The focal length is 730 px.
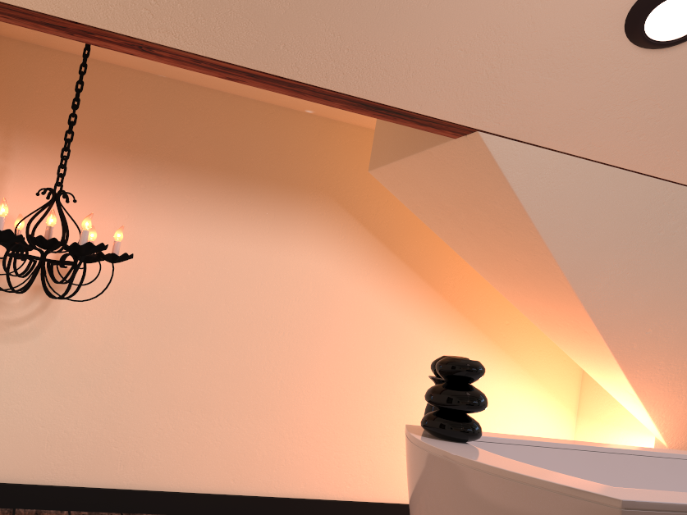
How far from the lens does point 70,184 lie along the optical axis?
120 inches

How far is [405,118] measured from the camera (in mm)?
2243

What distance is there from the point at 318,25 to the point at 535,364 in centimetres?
259

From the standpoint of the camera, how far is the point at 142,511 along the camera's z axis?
309cm

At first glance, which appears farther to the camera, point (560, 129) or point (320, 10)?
point (560, 129)

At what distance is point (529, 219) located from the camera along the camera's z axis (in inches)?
99.2

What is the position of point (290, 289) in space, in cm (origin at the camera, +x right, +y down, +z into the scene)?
(-25, 15, 341)

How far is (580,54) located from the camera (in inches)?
81.0

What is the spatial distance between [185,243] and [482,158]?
4.77 ft

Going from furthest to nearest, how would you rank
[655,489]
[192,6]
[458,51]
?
[655,489] → [458,51] → [192,6]

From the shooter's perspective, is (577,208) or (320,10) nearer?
(320,10)

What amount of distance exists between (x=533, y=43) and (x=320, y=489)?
2298mm

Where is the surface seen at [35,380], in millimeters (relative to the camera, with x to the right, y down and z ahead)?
(-1276, 512, 2958)

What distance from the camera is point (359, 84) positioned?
2.08 m

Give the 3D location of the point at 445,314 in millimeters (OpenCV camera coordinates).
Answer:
(519, 292, 3730)

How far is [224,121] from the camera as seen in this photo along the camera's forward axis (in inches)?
132

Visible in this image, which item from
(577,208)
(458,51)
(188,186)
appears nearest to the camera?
(458,51)

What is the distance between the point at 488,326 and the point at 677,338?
988 millimetres

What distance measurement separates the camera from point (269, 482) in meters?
3.35

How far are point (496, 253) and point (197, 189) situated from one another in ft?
4.43

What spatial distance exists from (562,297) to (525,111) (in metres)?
0.93

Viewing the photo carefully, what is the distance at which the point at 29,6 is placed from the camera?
1.78 meters

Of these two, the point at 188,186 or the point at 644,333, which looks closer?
the point at 644,333
